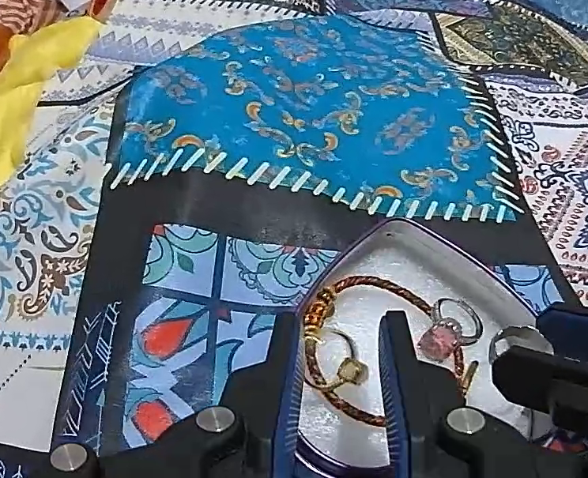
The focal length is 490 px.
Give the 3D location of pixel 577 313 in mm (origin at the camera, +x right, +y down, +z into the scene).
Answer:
(88, 25, 132)

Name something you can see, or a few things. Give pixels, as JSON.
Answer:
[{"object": "gold ring", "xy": [347, 368]}, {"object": "bracelet", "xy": [382, 285]}]

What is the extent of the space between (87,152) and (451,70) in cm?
26.1

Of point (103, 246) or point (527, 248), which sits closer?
point (103, 246)

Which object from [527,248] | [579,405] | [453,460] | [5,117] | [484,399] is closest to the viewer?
[453,460]

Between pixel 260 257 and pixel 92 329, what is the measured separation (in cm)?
7.6

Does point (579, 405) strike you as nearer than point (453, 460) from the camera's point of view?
No

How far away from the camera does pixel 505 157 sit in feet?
0.884

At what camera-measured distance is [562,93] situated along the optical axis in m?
0.318

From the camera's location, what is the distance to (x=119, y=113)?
0.758 feet

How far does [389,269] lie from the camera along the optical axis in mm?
182

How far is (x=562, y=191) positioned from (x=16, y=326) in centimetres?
30.0

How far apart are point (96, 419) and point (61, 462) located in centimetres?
9.7

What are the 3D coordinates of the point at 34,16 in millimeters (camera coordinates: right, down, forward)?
(-469, -376, 702)

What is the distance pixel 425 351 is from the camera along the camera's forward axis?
6.34 inches

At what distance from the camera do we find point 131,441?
15.2cm

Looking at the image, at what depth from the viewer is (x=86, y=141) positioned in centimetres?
22.2

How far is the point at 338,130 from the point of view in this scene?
0.264 m
